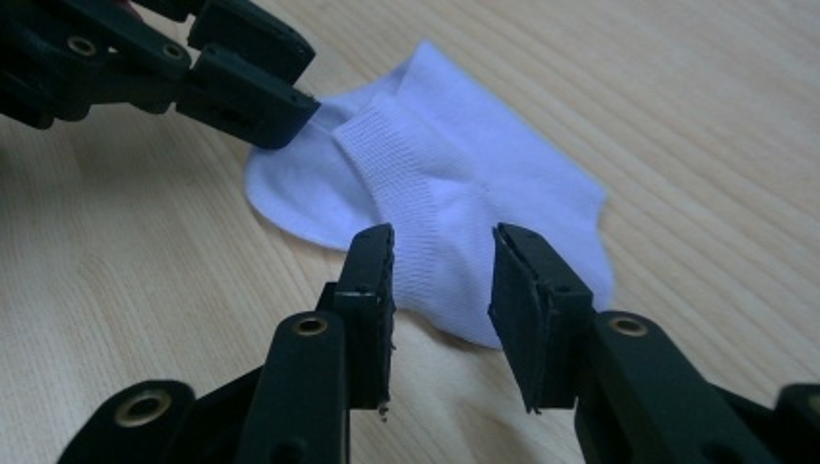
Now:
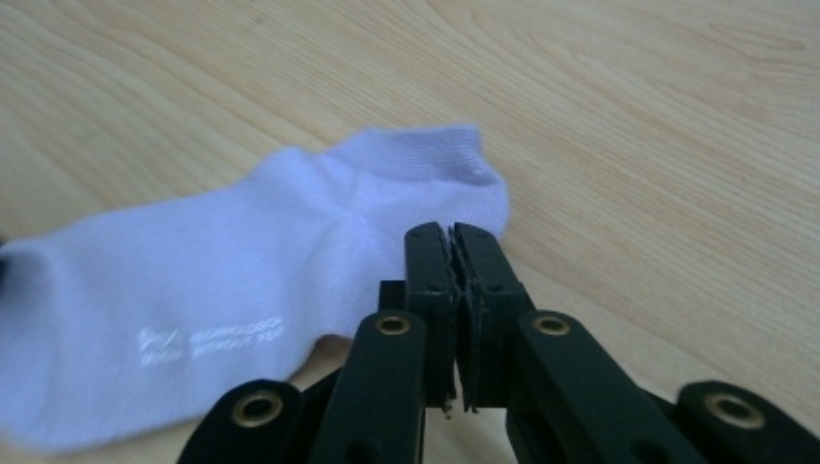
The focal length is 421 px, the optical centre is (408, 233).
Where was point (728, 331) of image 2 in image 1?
out of view
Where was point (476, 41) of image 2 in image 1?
out of view
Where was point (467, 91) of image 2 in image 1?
[681, 27]
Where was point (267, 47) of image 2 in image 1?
out of view
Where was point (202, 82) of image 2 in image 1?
out of view
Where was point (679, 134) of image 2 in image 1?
out of view
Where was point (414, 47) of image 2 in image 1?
out of view
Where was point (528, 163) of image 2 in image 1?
[741, 94]
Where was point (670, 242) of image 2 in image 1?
out of view
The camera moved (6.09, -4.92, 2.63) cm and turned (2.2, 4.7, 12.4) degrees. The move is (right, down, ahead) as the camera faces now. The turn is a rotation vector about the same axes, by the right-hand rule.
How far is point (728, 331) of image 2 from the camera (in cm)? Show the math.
In image 1: out of view, so can't triangulate
Depth by eye ≈ 11.6 cm
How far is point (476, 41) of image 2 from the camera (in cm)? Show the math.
In image 1: out of view, so can't triangulate
Depth by eye ≈ 18.9 cm
